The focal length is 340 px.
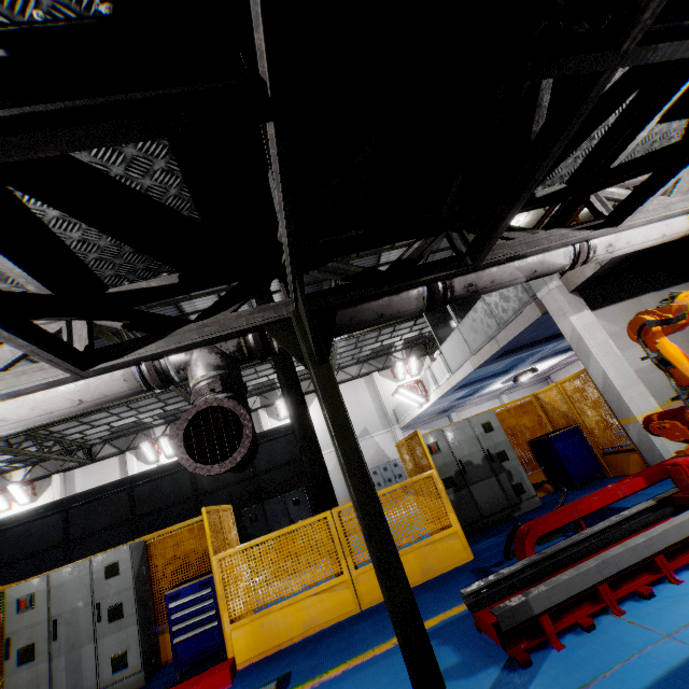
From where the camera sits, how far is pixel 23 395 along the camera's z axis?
9.92 feet

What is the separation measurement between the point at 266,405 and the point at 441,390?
12.4 metres

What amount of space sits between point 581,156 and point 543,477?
7191mm

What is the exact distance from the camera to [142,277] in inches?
132

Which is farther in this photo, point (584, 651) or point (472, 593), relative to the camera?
point (472, 593)

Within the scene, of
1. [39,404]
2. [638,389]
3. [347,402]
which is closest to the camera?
[39,404]

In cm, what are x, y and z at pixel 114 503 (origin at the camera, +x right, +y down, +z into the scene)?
(-763, 527, 1144)

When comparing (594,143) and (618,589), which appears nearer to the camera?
(618,589)

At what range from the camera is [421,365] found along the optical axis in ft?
81.4

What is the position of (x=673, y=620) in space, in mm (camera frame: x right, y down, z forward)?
(2569, 2157, 2691)

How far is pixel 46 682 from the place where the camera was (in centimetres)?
571

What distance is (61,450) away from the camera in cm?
1872

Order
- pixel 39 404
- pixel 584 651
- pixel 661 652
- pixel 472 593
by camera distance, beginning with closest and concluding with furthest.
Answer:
pixel 661 652, pixel 584 651, pixel 39 404, pixel 472 593

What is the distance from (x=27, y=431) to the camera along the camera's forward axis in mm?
14102

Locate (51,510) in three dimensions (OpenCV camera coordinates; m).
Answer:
(-9.51, 5.39, 11.17)

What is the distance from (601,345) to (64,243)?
8601 millimetres

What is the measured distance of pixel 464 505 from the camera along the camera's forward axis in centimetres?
727

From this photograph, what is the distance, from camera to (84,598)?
619 cm

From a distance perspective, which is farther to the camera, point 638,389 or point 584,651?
point 638,389

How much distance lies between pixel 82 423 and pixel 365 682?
1987 cm

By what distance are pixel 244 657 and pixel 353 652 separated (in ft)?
6.61

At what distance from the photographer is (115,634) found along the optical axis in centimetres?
602

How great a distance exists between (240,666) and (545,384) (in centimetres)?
2560
